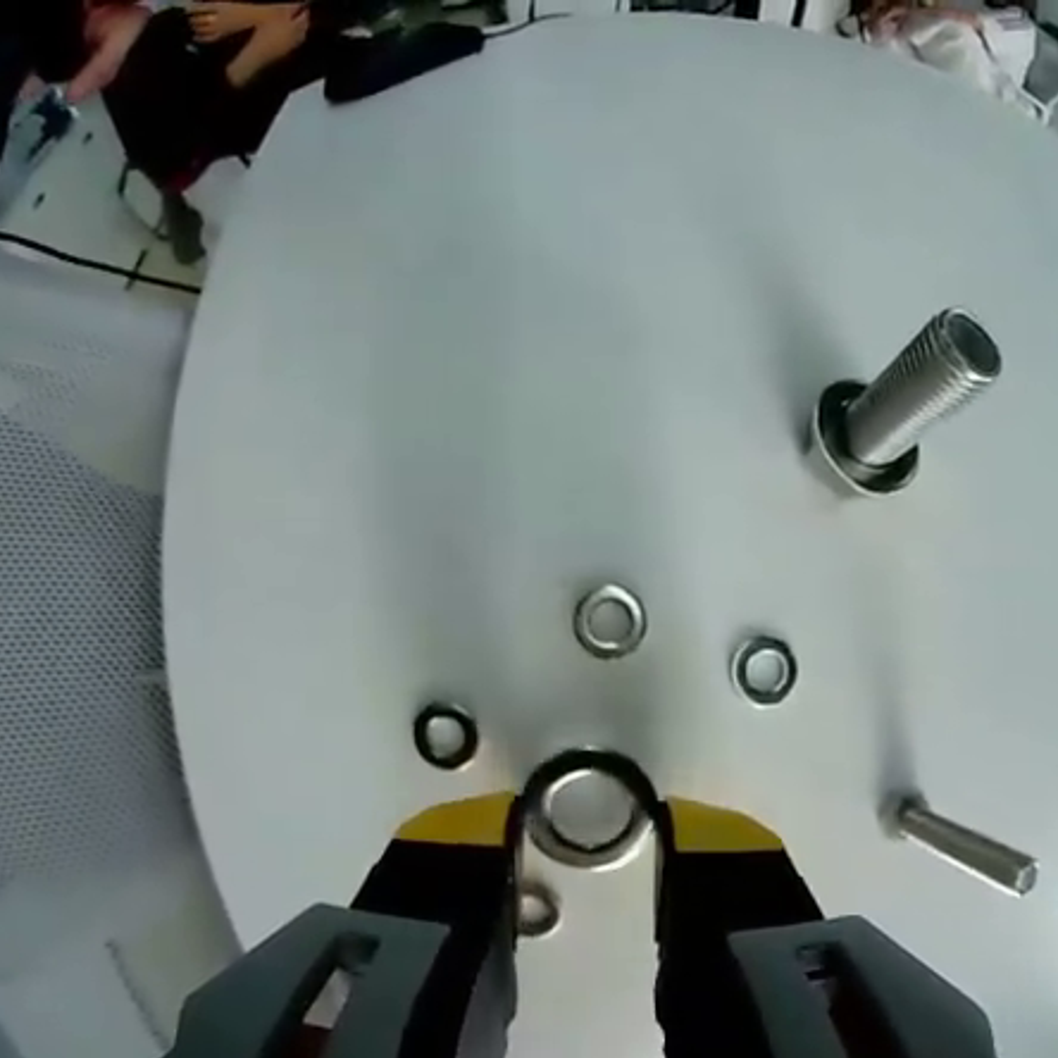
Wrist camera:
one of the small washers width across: 1.9 cm.
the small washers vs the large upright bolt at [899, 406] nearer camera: The large upright bolt.
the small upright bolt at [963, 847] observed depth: 7.9 cm.
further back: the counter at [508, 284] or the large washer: The counter.
